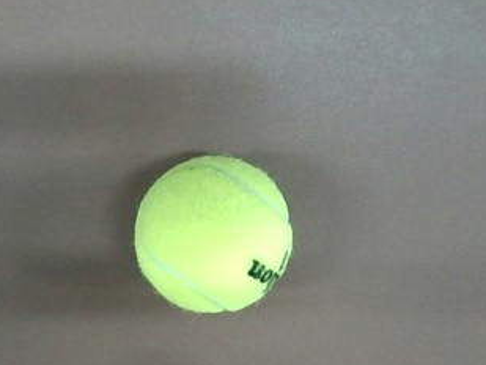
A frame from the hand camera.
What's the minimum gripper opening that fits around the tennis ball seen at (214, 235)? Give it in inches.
2.6 in.
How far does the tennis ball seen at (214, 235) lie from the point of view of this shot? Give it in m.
0.243 m.
